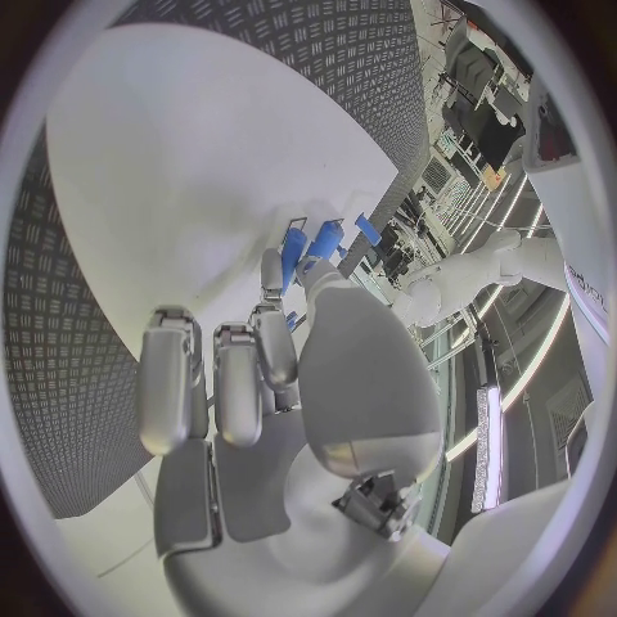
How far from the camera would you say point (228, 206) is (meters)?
0.078 meters.

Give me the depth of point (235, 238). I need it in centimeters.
9.7 centimeters.

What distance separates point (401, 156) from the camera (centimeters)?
20.9 centimeters.

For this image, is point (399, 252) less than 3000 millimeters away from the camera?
Yes.

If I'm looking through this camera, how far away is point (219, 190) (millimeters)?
69 millimeters.

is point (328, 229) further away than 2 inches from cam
Yes.

